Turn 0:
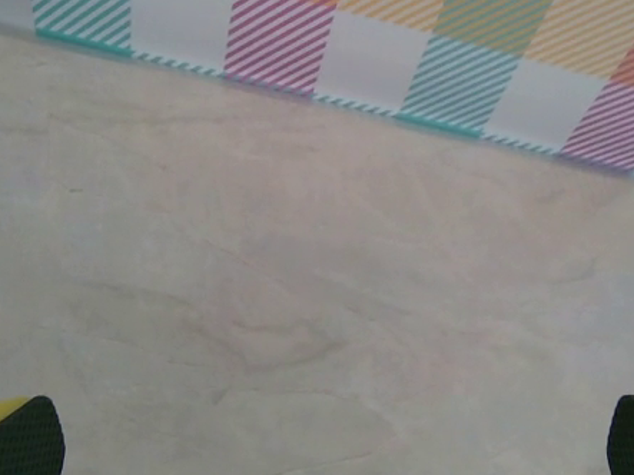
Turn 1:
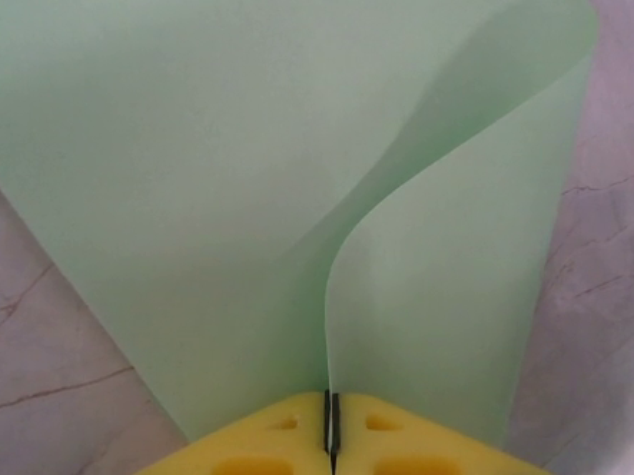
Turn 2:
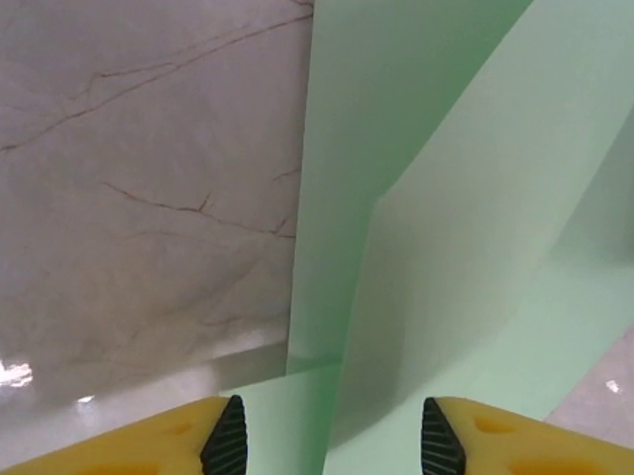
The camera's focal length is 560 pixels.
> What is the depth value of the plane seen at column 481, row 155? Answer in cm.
~11.5 cm
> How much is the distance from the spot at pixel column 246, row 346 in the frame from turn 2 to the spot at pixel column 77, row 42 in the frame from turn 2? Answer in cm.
~6.1 cm
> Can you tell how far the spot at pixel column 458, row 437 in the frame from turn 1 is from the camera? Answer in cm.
~7.4 cm
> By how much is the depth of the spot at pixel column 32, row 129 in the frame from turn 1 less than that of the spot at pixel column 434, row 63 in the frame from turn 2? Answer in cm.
3.6 cm
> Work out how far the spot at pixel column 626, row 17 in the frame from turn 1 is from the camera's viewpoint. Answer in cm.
~11.8 cm
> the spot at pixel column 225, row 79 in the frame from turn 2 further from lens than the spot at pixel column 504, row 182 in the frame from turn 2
no
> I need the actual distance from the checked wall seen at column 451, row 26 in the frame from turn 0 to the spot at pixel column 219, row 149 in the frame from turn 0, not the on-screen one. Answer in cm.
~22.8 cm
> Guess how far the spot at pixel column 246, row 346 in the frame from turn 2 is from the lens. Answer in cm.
~11.0 cm
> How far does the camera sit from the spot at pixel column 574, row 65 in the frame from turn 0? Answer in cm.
~49.8 cm
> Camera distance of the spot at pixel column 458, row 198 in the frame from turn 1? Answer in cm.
~10.3 cm
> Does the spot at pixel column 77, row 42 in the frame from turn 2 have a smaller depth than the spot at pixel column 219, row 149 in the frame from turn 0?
yes
